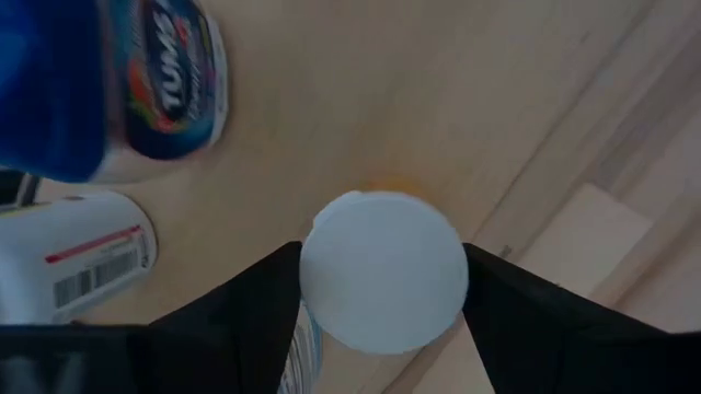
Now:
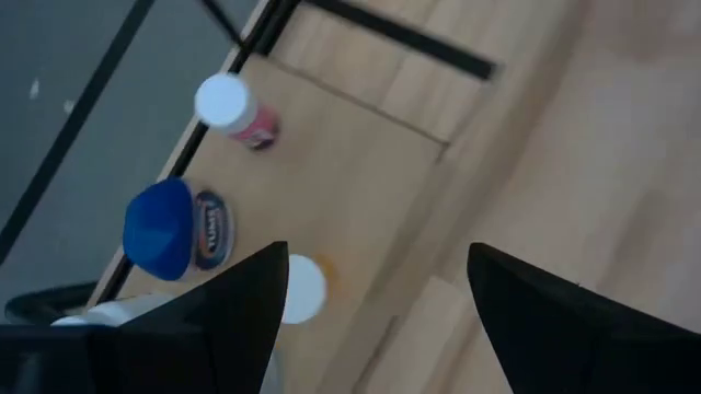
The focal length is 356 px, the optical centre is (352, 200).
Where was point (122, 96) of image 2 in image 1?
out of view
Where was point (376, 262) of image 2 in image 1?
[514, 155]
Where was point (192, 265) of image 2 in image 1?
[120, 143]
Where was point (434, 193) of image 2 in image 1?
[620, 24]
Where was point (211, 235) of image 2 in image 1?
[171, 80]
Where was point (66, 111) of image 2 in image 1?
out of view
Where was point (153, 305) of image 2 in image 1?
[77, 224]
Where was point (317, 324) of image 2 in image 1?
hidden
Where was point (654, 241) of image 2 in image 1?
out of view
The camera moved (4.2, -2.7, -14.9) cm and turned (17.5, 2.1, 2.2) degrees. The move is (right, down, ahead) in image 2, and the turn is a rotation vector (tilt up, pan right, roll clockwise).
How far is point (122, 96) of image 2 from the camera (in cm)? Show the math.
Match in image 1: out of view, so can't triangulate
Depth by eye ≈ 135.5 cm
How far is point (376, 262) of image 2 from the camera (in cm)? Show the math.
Match in image 1: (514, 155)
Lens distortion: small
With the camera's turn undone = (514, 155) rotated by (-17.5, -2.1, -2.2) degrees = (500, 259)
Parallax in x = 500 - 376 = 124 px
Pixels from centre = 500 - 352 = 148 px
Depth = (focal length × move right - pixels from centre × move ahead) / parallax = (356 × 4.2 - 148 × (-14.9)) / 124 = (1495.2 - (-2205.2)) / 124 = 3700.4 / 124 = 29.8 cm
